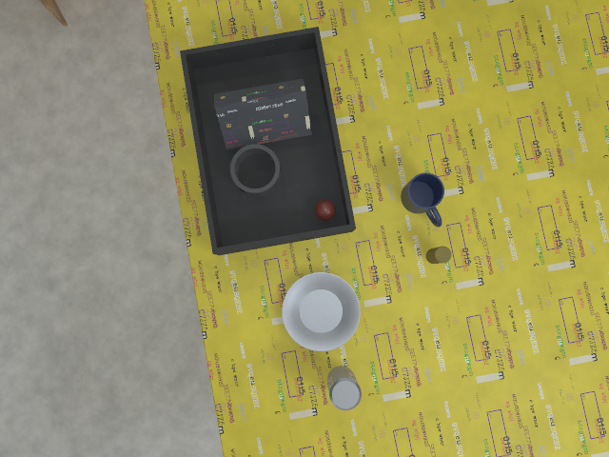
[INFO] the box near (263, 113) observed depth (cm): 101.9
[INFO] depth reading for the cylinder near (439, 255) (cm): 99.5
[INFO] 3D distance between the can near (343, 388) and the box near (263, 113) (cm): 50.1
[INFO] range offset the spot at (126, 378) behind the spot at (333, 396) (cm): 103.7
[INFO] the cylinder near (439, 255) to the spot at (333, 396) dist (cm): 30.6
